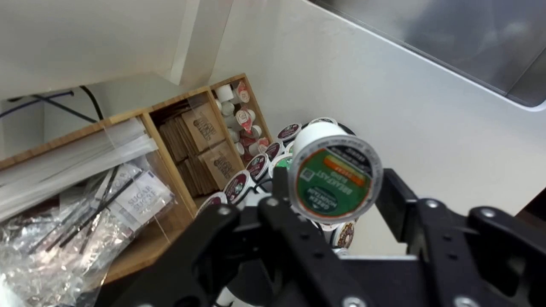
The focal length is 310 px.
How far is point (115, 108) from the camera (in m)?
0.760
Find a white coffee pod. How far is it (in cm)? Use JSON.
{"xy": [335, 181], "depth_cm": 16.0}
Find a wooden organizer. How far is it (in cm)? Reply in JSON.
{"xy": [179, 213], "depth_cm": 40.2}
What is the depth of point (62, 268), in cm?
35.8
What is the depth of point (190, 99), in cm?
47.5
